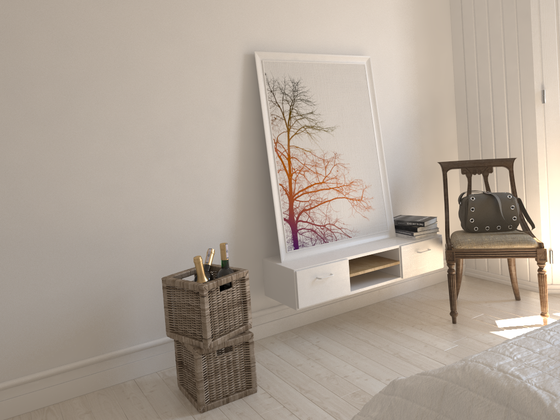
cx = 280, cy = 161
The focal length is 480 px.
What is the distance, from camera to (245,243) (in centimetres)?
268

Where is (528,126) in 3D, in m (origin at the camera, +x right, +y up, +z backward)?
(1.61, 0.23, -3.13)

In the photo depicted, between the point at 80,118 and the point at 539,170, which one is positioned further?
the point at 539,170

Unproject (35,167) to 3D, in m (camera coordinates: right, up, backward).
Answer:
(-1.08, -0.02, -2.13)

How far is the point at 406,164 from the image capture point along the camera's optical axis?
333cm

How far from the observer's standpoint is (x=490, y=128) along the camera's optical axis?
3363mm

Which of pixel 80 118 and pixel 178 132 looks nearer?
pixel 80 118

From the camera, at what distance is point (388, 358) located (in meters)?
2.37

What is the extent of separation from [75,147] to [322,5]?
5.46 ft

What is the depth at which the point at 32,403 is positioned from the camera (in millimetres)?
2113

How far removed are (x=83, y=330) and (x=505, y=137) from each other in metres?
2.81

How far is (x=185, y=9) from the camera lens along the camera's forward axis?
2494 millimetres

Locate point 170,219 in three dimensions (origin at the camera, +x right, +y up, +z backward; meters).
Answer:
(-0.56, -0.30, -2.45)

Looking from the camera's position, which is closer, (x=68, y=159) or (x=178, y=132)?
(x=68, y=159)

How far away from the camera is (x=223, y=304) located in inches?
81.6

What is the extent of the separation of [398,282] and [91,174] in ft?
6.94

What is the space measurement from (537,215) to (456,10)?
155 centimetres

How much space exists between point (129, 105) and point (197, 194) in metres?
0.57

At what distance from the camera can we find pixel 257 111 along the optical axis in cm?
271

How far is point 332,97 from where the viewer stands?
9.60ft

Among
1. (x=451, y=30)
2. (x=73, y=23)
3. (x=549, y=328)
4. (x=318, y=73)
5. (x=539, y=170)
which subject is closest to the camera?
(x=549, y=328)

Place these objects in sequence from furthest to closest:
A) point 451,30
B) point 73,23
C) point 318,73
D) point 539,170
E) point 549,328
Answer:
1. point 451,30
2. point 539,170
3. point 318,73
4. point 73,23
5. point 549,328

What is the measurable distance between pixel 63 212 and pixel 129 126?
0.50m
